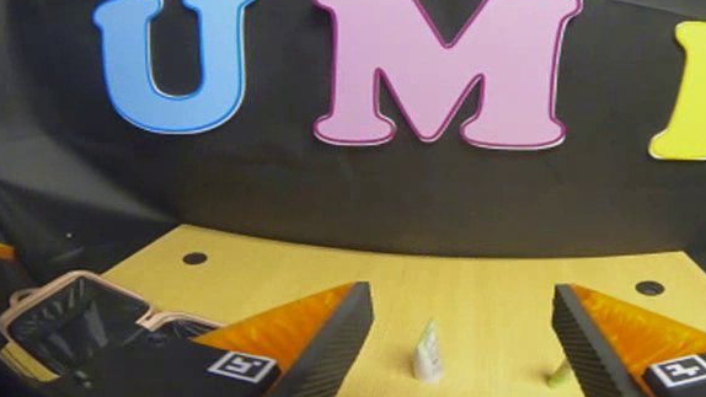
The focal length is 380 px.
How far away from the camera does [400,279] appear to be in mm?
653

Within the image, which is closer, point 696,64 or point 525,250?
point 696,64

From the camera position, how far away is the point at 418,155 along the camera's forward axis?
55.7 centimetres

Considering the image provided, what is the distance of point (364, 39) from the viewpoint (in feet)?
1.529

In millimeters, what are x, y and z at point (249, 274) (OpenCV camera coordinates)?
(-210, 167, 684)

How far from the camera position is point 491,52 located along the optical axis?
435 mm

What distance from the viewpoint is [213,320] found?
58.7 centimetres

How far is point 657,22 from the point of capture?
33.3 centimetres

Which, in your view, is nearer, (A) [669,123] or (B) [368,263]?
(A) [669,123]

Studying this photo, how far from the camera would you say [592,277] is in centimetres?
57.6

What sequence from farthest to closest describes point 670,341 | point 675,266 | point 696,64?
point 675,266 → point 696,64 → point 670,341

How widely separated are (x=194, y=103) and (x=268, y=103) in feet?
0.503

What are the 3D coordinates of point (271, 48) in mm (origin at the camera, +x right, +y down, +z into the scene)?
(-136, -242, 502)

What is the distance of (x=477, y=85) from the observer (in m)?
0.469

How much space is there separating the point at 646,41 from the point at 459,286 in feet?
1.819

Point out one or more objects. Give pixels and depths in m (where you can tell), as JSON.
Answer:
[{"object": "small white bottle", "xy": [426, 354], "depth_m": 0.405}, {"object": "suitcase", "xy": [71, 316]}]

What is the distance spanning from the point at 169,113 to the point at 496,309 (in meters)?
0.697

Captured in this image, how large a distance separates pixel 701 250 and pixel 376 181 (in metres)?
0.722
